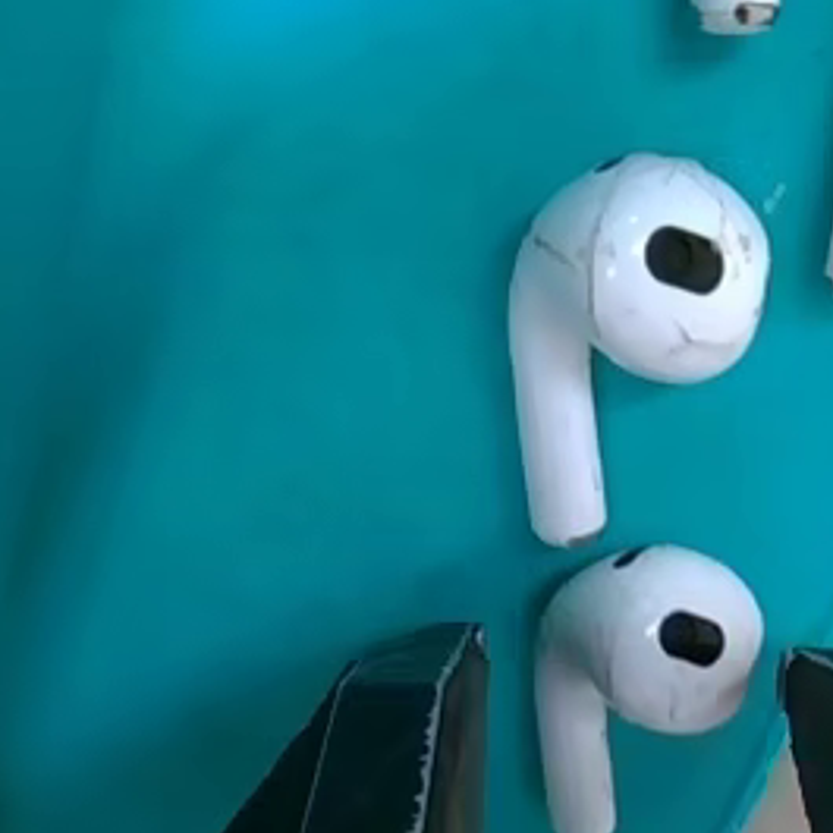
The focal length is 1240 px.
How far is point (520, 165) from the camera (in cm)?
9.0
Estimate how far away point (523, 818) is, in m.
0.116
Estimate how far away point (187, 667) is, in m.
0.103
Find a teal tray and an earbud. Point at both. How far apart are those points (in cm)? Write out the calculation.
Teal tray: pixel (246, 114), depth ≈ 8.9 cm
Earbud: pixel (652, 633), depth ≈ 9.9 cm
Gap in the image plane ≈ 4.8 cm
Depth gap = 9.9 - 8.9 = 1.0 cm
Total distance = √(gap in the image plane² + depth gap²) = √(4.8² + 1.0²) = 4.9 cm
